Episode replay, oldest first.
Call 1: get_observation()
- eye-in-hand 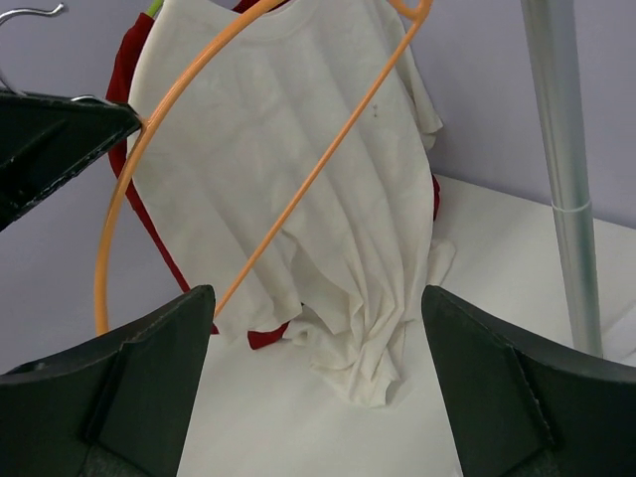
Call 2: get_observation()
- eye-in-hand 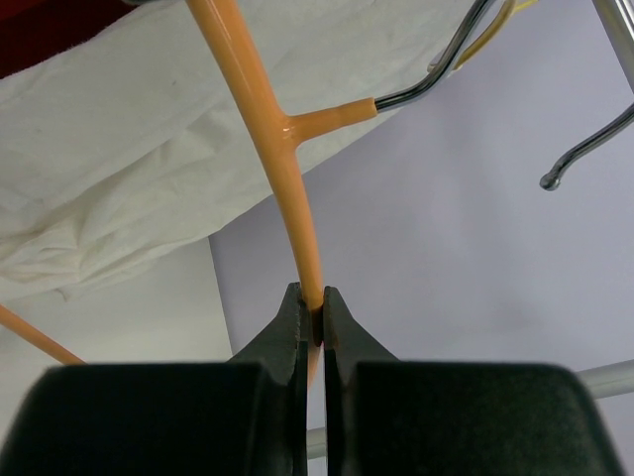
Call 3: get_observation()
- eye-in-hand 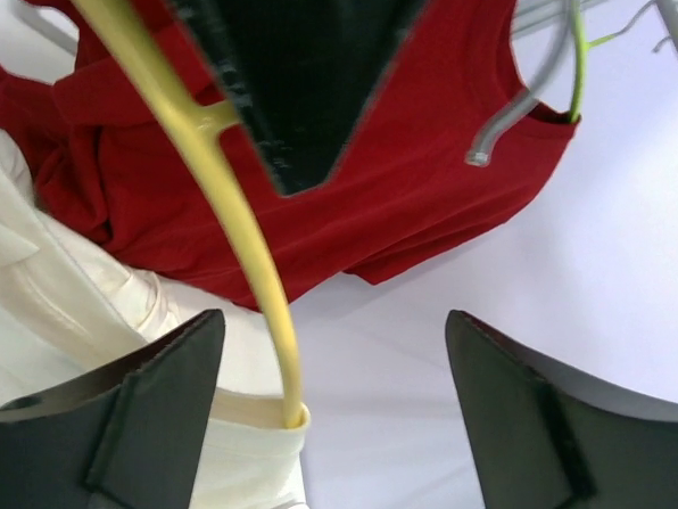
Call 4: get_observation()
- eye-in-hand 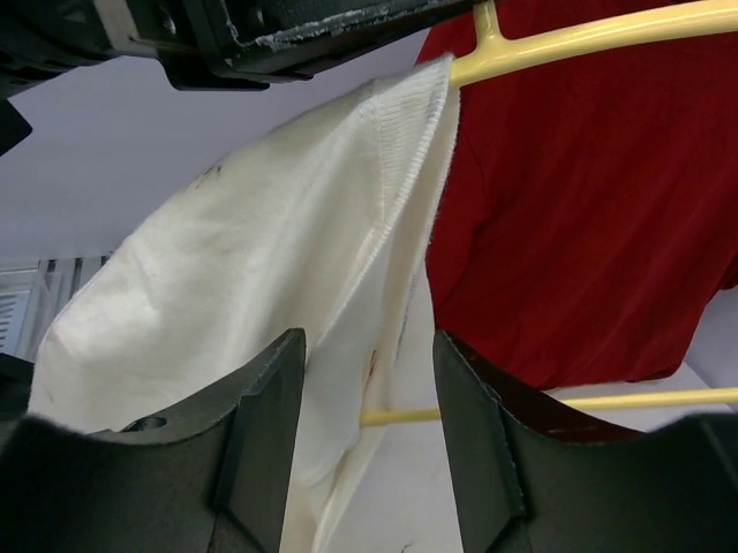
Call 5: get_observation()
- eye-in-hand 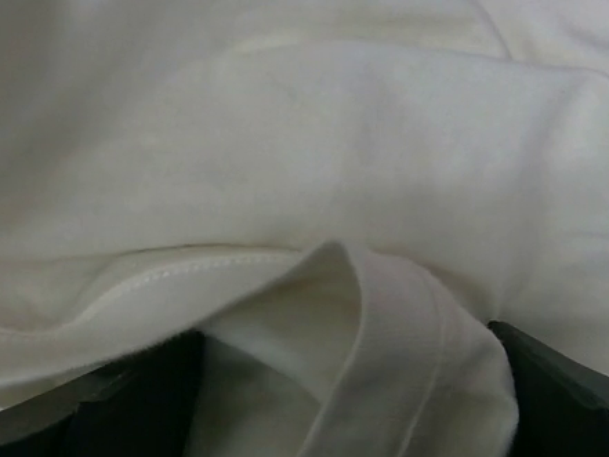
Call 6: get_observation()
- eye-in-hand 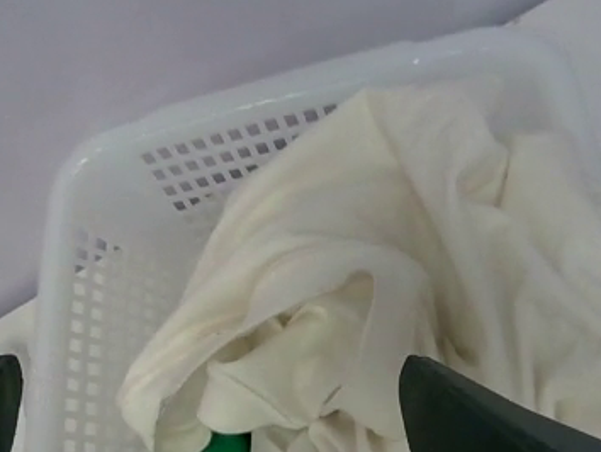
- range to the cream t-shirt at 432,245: 25.1 cm
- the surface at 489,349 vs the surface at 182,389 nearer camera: The surface at 489,349
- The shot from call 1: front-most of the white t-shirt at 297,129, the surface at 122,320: The white t-shirt at 297,129
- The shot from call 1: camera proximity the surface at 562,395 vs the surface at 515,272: The surface at 562,395
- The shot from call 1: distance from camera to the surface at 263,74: 39.7 cm
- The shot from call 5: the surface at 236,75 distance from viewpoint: 15.5 cm
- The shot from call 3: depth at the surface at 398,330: 63.7 cm
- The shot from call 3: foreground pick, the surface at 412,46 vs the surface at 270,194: The surface at 412,46
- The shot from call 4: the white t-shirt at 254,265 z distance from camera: 14.2 cm
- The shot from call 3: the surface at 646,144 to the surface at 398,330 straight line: 39.7 cm
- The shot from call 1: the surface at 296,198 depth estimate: 41.7 cm
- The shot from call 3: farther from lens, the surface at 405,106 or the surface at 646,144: The surface at 646,144
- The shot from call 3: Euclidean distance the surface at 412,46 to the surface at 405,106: 5.3 cm
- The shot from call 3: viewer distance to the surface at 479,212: 52.3 cm
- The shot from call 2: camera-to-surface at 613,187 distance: 45.9 cm
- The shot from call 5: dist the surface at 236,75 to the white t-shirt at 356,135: 3.9 cm
